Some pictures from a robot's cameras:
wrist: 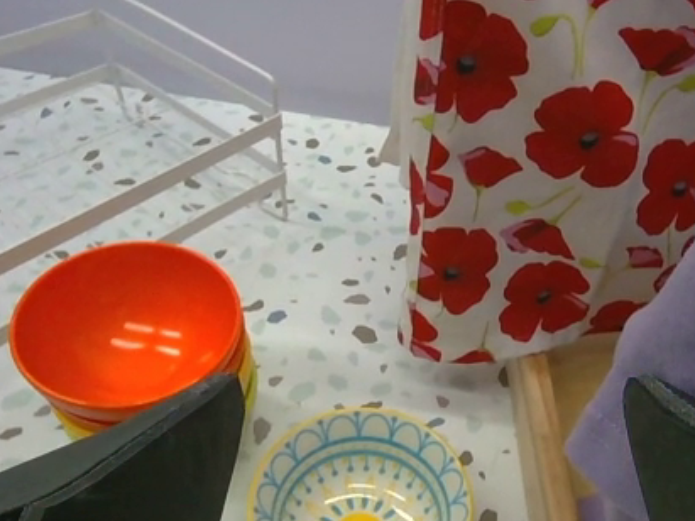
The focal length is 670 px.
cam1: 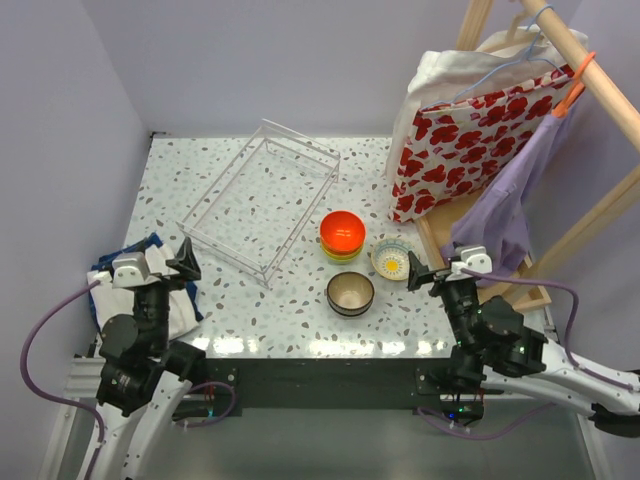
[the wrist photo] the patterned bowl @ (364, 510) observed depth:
396 millimeters
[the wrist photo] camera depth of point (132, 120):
745 millimeters
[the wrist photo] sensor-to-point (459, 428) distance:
447 millimeters
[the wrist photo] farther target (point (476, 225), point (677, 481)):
point (476, 225)
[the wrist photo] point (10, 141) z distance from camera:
716 millimeters
